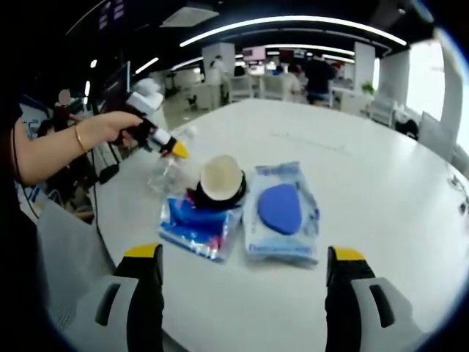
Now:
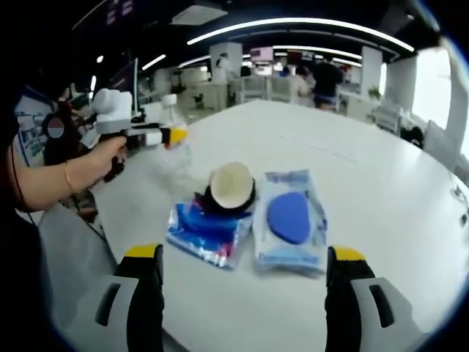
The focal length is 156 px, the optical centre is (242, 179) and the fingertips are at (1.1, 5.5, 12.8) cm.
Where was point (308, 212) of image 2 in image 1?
[300, 203]
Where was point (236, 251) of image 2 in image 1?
[226, 243]
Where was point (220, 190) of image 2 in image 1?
[209, 182]
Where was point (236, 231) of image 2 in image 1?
[225, 222]
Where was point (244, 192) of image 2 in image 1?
[233, 184]
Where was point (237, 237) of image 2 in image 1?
[227, 229]
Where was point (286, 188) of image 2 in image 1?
[276, 181]
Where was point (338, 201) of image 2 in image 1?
[330, 192]
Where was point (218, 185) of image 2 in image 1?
[208, 177]
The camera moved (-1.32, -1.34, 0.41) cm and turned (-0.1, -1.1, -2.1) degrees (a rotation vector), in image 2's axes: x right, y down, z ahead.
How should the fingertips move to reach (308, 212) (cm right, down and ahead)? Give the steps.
Same point in image 1: (300, 203)
Lens distortion: small
Without the rotation = (300, 203) rotated by (0.1, 1.1, 2.1) degrees = (302, 205)
Disparity in y = 205 - 212 = -7 px, too small to triangulate
Estimated depth ≈ 25.9 cm
Right of the camera ≈ 12.0 cm
Down from the camera ≈ 6.0 cm
From the fingertips = (right, down, depth) - fingertips = (12.0, 6.0, 25.9) - (1.1, 5.5, 12.8) = (10.9, 0.5, 13.1) cm
Between the fingers? no
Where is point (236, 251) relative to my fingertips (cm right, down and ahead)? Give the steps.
Same point in image 1: (226, 243)
Lens distortion: small
Without the rotation = (226, 243) rotated by (0.1, 1.1, 2.1) degrees = (227, 242)
Disparity in x = 227 - 236 = -9 px, too small to triangulate
Estimated depth ≈ 20.7 cm
Right of the camera ≈ -0.9 cm
Down from the camera ≈ 10.5 cm
From the fingertips = (right, down, depth) - fingertips = (-0.9, 10.5, 20.7) - (1.1, 5.5, 12.8) = (-2.0, 5.0, 7.9) cm
Between the fingers? no
